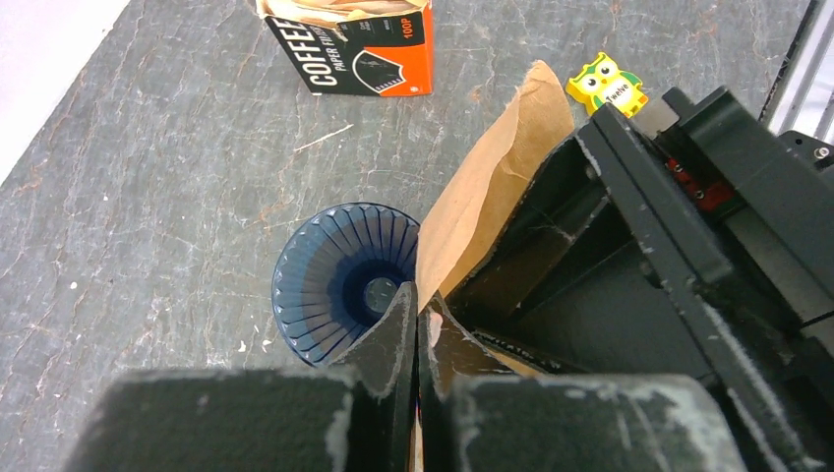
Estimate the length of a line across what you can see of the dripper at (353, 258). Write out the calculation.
True span ≈ 9.2 cm
Opposite edges: (280, 332), (401, 211)
Span in pixels = √((401 - 280)² + (332 - 211)²) = 171 px
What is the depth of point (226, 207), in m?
0.450
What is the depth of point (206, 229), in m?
0.448
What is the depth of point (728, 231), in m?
0.097
